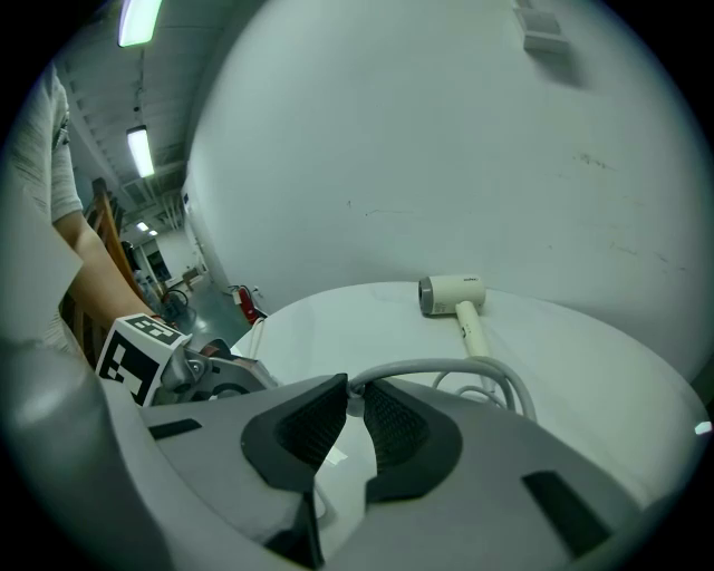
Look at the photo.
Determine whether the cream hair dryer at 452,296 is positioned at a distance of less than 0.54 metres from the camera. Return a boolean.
true
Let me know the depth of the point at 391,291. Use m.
The point at 391,291 appears at a camera distance of 0.407 metres.
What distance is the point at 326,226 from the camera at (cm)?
The point at 326,226 has a depth from the camera of 54.6 centimetres.
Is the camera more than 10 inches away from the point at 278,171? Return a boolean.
true
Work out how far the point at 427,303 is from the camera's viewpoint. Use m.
Along the camera's viewing axis, the point at 427,303 is 0.287 metres out.
